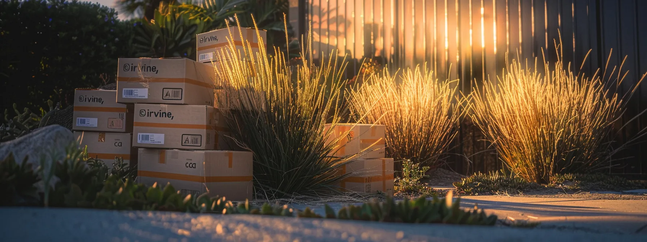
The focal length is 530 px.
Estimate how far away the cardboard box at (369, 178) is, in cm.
349.0
